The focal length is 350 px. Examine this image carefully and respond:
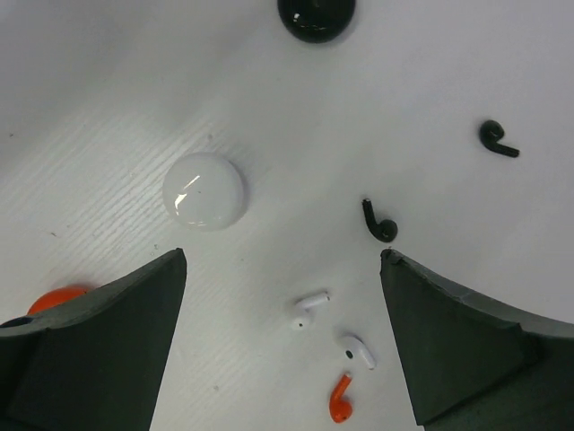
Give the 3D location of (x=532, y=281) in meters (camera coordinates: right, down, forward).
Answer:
(0.173, 0.046, 0.244)

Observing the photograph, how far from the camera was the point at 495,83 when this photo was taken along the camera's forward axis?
9.20 inches

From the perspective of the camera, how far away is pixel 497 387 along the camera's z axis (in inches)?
2.69

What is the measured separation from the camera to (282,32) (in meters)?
0.23

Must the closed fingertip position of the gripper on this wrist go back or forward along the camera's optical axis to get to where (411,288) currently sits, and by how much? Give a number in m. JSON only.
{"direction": "back", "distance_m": 0.036}

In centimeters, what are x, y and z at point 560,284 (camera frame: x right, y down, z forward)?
(19.3, 4.8, 24.4)

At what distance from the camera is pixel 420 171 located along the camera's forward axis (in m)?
0.24

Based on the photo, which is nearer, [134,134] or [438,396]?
[438,396]

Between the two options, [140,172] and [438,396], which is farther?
[140,172]

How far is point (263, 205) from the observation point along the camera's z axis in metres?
0.23

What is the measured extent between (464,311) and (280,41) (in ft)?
0.67

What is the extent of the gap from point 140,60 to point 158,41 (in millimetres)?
17

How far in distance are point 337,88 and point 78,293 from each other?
21.4cm

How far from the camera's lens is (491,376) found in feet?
0.23

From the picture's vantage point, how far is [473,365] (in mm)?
77

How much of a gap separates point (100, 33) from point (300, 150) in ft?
0.49

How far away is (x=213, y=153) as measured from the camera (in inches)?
9.03

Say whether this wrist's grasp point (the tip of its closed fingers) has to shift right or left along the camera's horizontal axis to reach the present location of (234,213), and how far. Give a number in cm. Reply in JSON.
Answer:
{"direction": "left", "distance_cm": 3.3}

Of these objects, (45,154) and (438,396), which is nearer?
(438,396)

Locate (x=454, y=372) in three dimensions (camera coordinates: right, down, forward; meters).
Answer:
(0.041, 0.038, 0.085)

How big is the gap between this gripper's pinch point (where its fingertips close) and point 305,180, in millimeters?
94

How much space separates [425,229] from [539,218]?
0.267 feet

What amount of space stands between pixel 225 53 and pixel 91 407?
0.21 m

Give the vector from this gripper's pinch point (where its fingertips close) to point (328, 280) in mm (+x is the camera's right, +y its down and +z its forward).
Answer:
(30, 27, 88)

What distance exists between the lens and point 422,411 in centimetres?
10.5
